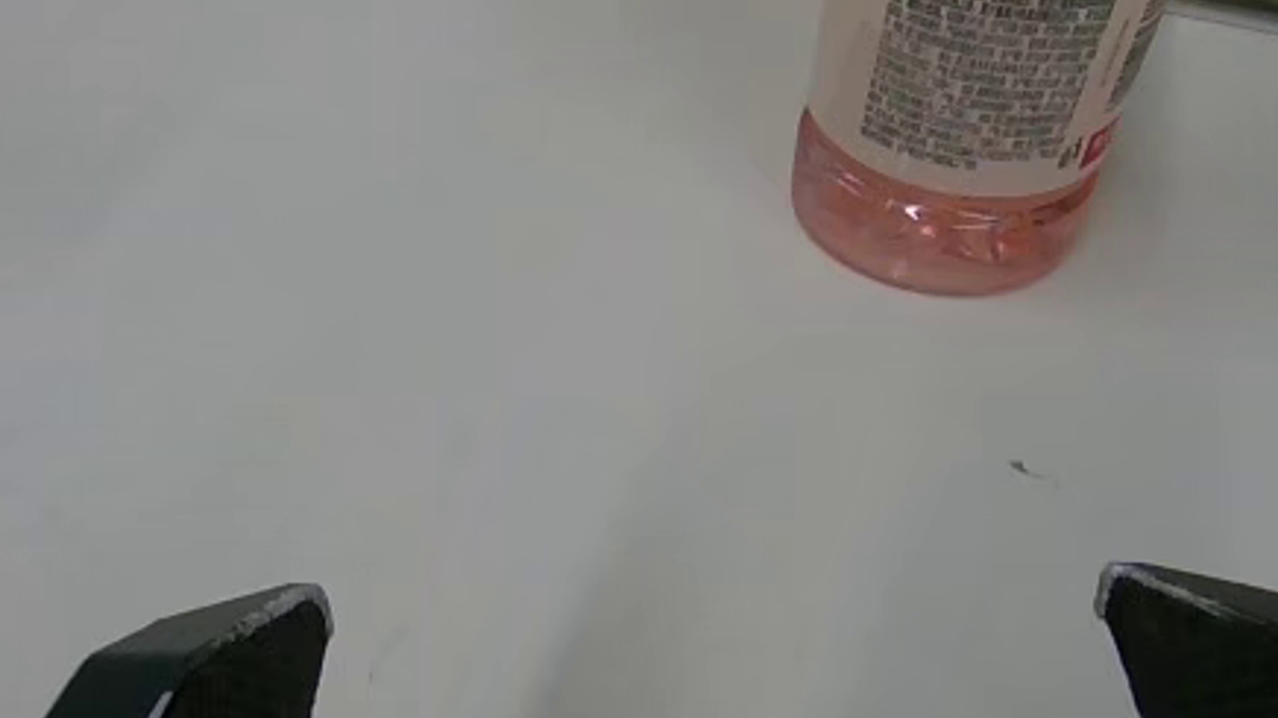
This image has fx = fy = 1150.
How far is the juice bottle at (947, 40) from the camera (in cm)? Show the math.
Physical span ≈ 5.9 cm
Opposite edges: (820, 17), (1135, 74)
Span in the image = √((1135 − 820)² + (74 − 17)²) = 320 px
Depth = focal length × physical span ÷ span in the image = 1150 × 5.9 ÷ 320 = 21.2 cm
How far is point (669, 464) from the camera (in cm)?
19.8
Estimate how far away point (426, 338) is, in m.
0.218
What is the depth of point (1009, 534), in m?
0.190
